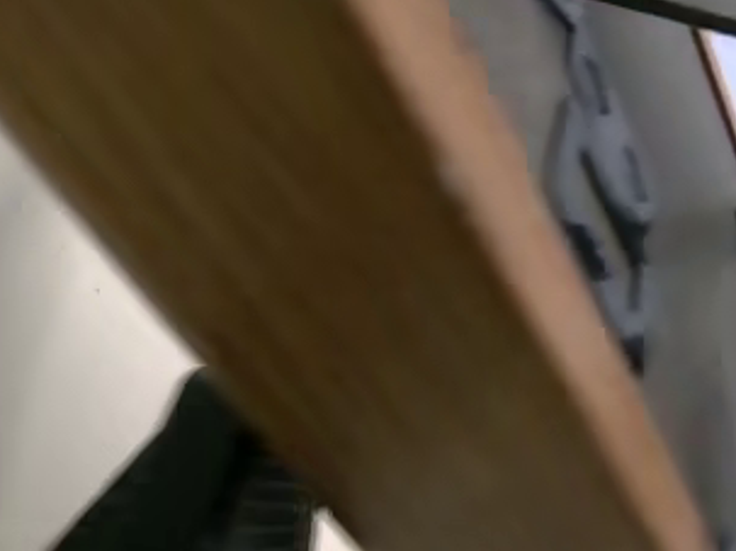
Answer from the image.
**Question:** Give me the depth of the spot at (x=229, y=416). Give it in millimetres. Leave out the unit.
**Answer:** 73

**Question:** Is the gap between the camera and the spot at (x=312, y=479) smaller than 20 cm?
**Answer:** yes

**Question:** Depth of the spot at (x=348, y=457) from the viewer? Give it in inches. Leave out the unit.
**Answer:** 2.7

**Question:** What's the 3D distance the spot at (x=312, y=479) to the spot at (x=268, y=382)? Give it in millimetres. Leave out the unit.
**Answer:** 9

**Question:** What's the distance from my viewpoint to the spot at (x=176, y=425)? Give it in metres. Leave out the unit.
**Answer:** 0.075

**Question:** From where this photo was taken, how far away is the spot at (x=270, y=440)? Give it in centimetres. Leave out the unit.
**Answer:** 6.8

